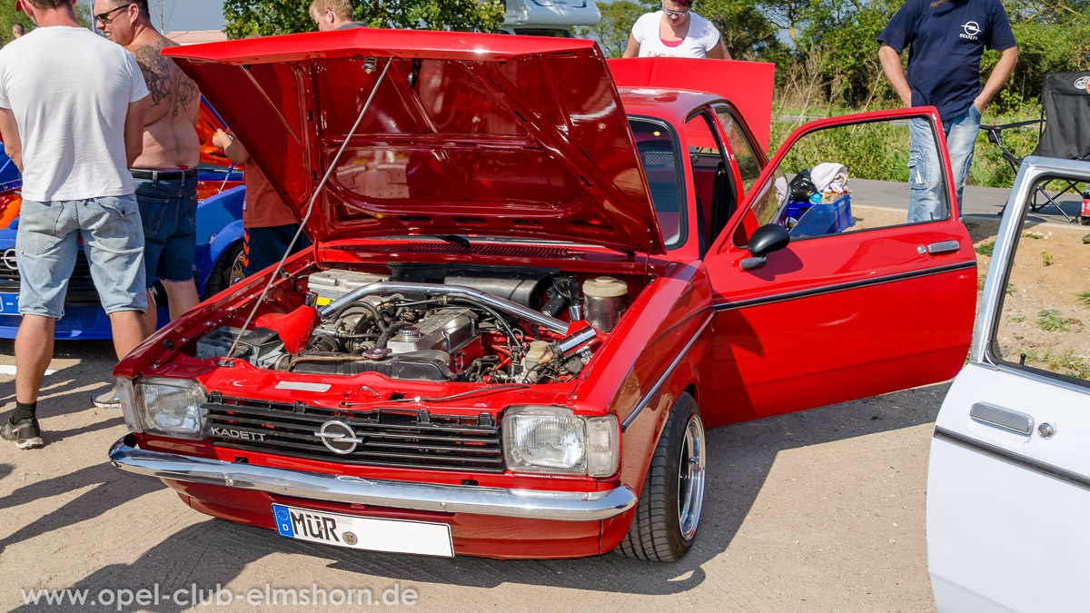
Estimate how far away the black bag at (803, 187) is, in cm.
543.8
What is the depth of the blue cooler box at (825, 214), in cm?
427.0
